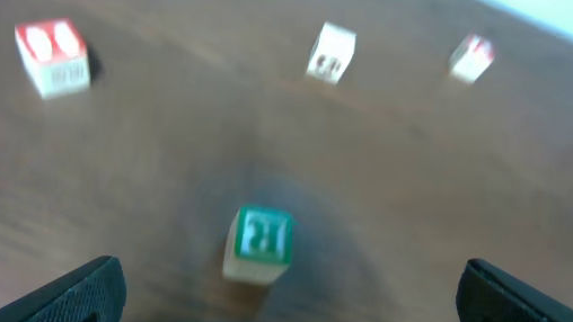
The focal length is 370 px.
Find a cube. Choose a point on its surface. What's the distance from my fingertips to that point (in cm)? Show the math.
Where the fingertips would meet: pixel (285, 278), depth ≈ 9.5 cm
Cube: pixel (334, 47), depth ≈ 30.7 cm
Ahead = object depth − fingertip depth = 30.7 − 9.5 = 21.2 cm
Right of the fingertips ≈ 3.9 cm
Down from the fingertips ≈ -11.9 cm
Distance = √(ahead² + right² + down²) = √(21.2² + 3.9² + (-11.9)²) = 24.6 cm
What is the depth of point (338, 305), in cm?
21.5
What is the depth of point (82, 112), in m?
0.232
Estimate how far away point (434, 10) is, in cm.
48.4
